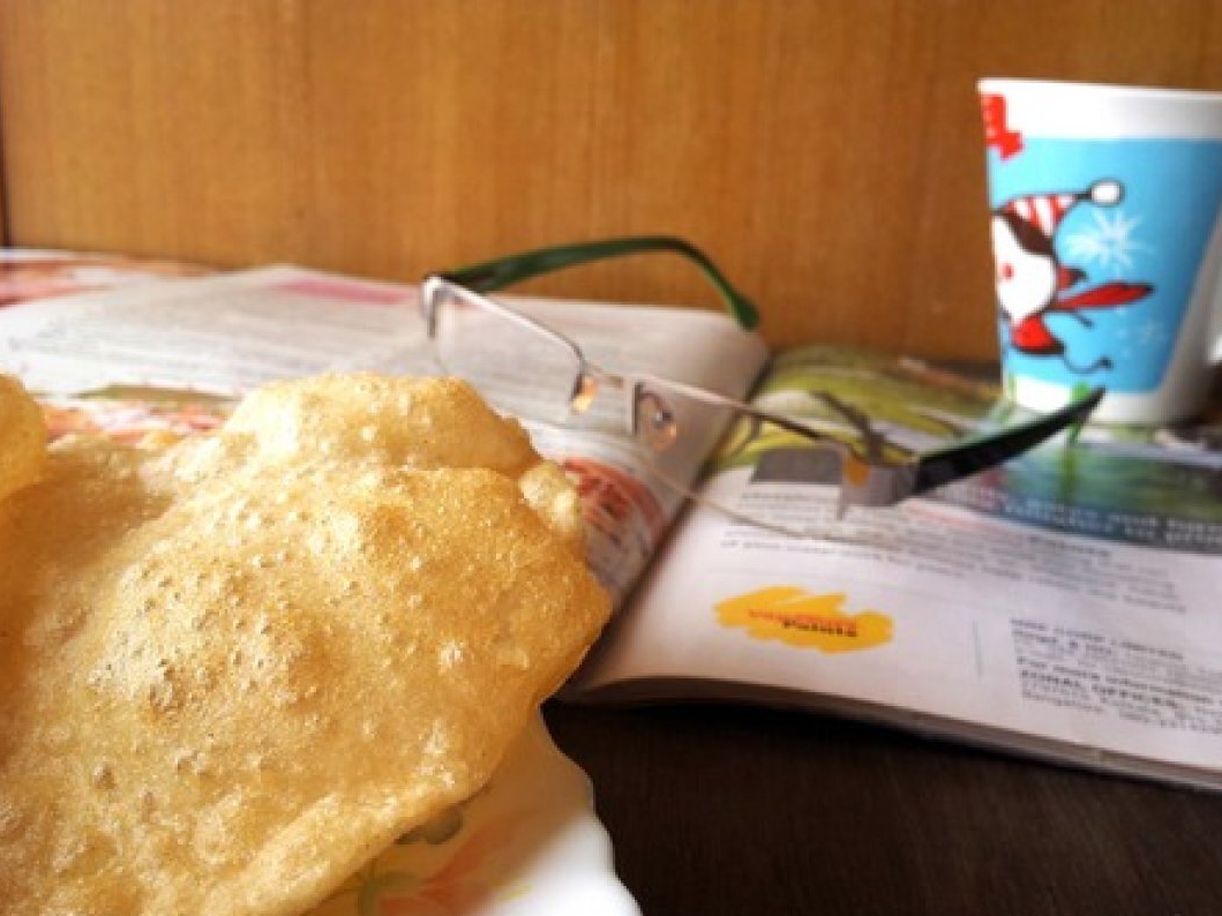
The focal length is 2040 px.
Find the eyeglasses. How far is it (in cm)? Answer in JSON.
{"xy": [697, 414], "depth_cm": 46.5}
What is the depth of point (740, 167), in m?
0.57
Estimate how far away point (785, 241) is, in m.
0.58
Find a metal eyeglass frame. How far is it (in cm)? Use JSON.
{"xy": [653, 414], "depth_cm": 44.7}
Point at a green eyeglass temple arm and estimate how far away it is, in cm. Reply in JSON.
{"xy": [593, 254], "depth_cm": 53.7}
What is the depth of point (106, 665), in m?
0.28
